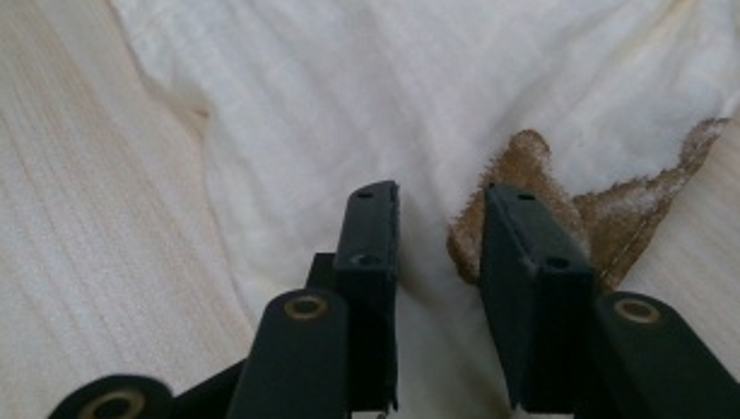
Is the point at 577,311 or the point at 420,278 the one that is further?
the point at 420,278

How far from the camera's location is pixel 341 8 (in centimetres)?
12.4

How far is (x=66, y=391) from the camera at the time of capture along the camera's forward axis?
0.110 metres

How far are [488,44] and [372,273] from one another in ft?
0.227

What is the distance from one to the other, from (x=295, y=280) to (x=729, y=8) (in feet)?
0.422

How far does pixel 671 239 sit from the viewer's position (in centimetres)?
11.2

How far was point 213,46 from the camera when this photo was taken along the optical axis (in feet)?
0.383

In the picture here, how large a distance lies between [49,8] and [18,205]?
0.200ft

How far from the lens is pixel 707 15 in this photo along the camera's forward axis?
0.127 metres

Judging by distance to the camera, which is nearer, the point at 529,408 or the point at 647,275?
the point at 529,408

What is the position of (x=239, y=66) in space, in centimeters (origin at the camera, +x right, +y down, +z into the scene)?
(-2.8, -3.1, 11.2)

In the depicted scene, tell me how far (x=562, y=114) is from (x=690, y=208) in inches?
1.59

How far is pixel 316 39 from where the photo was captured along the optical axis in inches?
4.64

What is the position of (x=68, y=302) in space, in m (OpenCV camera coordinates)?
(-0.066, 0.020, 0.117)

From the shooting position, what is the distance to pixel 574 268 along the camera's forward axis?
0.066 metres

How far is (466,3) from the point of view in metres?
0.124

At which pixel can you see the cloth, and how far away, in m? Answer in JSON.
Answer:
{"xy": [480, 42], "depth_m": 0.115}
